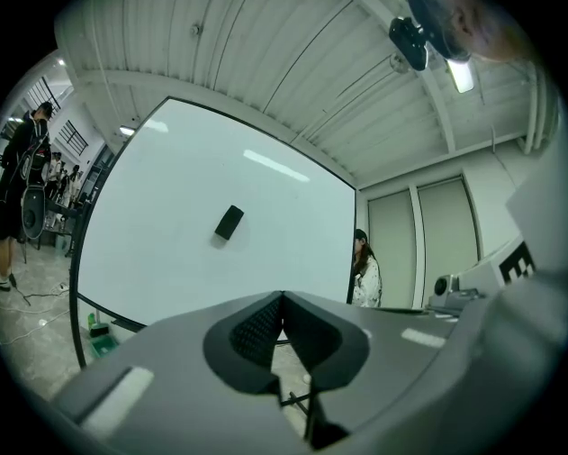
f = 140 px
How far from the camera would you say the spot at 298,112 is (feet)?
4.2 ft
I need to know: is the spot at 169,234 over 2 ft from the camera? Yes or no?
no
Along the viewing direction, how far away is the spot at 400,161 (feet)?
4.8 ft
The spot at 362,201 and the spot at 312,177: which is further from the camera?
the spot at 362,201
please estimate depth for the spot at 382,178
[feet]
5.7 ft
What's the camera depth reading for the spot at 360,216 (feet)?
7.0 ft
